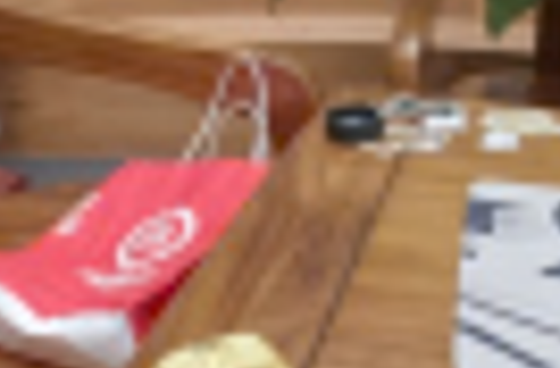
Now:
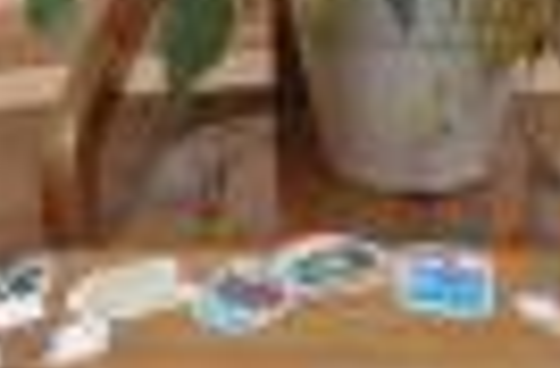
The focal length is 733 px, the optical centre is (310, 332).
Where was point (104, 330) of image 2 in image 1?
[514, 138]
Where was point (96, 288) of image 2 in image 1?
[498, 118]
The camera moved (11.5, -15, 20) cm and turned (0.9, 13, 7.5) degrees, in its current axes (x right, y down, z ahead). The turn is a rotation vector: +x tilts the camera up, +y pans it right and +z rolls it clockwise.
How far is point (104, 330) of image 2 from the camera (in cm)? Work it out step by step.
In image 1: (514, 138)
Lens distortion: too large to triangulate
Estimated depth ≈ 35.5 cm
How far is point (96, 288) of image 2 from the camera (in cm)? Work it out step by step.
In image 1: (498, 118)
Lens distortion: too large to triangulate
Estimated depth ≈ 38.5 cm
